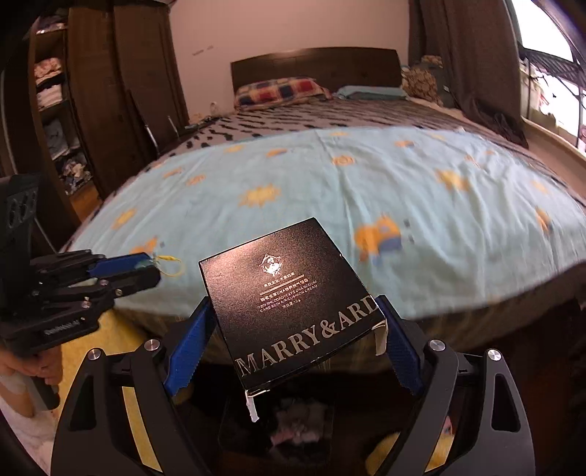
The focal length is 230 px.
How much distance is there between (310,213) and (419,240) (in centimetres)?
12.1

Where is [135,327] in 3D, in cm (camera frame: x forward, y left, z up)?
(25.7, 23.1, -12.8)

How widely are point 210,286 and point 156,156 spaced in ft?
5.646

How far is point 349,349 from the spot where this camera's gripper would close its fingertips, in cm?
12.5

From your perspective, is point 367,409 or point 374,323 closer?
point 374,323

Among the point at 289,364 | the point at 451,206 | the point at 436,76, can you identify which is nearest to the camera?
the point at 289,364

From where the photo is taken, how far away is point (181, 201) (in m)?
0.349

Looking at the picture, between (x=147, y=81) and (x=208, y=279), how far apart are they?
6.600 ft

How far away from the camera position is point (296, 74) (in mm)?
1516

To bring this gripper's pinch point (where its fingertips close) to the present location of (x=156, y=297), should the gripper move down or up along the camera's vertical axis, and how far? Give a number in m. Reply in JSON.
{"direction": "down", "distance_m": 0.029}

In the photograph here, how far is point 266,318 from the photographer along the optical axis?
0.094 m

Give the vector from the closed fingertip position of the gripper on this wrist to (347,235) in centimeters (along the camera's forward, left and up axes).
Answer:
(8.1, -5.2, 4.1)

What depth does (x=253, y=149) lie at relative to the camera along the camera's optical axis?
52.8cm

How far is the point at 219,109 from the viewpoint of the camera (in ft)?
5.752

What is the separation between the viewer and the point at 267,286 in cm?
10.2

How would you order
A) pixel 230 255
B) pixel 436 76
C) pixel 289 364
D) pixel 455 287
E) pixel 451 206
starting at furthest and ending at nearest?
1. pixel 436 76
2. pixel 451 206
3. pixel 455 287
4. pixel 230 255
5. pixel 289 364

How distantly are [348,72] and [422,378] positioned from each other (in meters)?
2.079

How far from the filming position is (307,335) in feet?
0.290

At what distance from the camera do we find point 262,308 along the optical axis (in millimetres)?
96

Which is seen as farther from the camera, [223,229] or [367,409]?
[367,409]

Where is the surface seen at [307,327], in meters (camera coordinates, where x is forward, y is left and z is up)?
(0.090, -0.007, -0.037)

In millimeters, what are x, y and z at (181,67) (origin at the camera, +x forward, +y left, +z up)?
(1492, 1070, 1676)

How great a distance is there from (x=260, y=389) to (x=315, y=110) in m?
1.172

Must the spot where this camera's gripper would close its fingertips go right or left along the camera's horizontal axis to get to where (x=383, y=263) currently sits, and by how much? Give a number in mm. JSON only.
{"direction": "right", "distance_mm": 80}

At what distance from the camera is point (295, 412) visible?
41.2 cm

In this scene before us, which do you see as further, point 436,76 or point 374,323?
point 436,76

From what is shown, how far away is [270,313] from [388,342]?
5.5 centimetres
